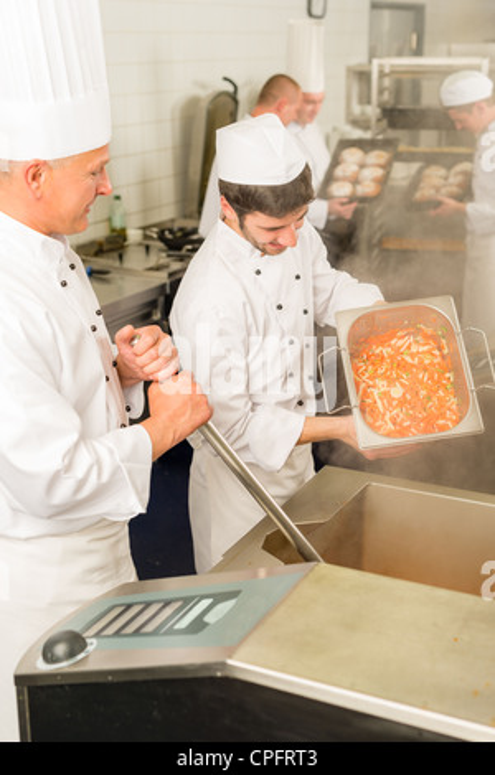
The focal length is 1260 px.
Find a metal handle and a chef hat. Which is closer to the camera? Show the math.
Metal handle: pixel (259, 493), depth ≈ 222.6 cm
Chef hat: pixel (258, 152), depth ≈ 266.6 cm
Comparison: 222.6 < 266.6
Answer: metal handle
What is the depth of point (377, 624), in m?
1.822
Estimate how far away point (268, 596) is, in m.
1.891
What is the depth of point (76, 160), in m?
2.245
